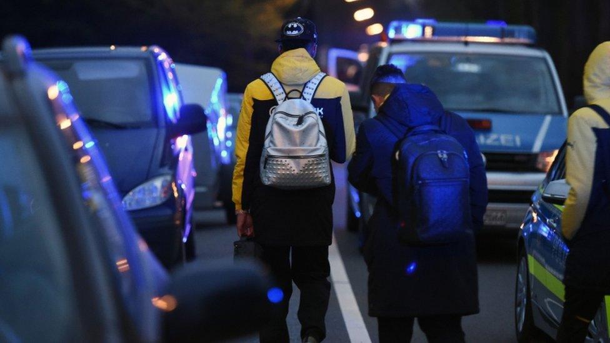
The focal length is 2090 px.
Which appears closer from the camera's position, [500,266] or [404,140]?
[404,140]

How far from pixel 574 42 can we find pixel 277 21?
22.8m

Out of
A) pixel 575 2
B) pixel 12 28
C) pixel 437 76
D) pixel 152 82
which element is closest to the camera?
pixel 152 82

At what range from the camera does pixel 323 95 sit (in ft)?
34.7

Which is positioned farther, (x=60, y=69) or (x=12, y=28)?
(x=12, y=28)

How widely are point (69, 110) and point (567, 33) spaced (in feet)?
140

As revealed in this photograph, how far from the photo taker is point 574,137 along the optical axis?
911cm

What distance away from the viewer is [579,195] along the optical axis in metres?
9.03

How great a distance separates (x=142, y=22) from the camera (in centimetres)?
6315

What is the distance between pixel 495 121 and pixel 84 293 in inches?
646

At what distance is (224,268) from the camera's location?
14.0 feet

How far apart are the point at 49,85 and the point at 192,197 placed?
44.5ft

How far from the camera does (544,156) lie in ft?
64.7

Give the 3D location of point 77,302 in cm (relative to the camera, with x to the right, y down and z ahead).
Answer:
(-41, 23, 373)

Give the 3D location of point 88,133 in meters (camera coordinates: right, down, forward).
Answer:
(-0.54, -0.09, 5.17)

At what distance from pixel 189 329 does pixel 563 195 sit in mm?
6232

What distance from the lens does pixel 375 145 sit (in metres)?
9.29

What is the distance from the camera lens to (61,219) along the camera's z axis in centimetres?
387

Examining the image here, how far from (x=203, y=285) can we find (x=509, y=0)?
170 ft

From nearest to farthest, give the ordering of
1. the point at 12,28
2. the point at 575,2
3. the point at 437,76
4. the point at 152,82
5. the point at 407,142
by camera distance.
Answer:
1. the point at 407,142
2. the point at 152,82
3. the point at 437,76
4. the point at 575,2
5. the point at 12,28

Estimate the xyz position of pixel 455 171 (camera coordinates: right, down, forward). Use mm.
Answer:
(639, 0, 8835)

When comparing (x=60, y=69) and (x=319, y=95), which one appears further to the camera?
(x=60, y=69)

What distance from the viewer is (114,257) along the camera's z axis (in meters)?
4.19
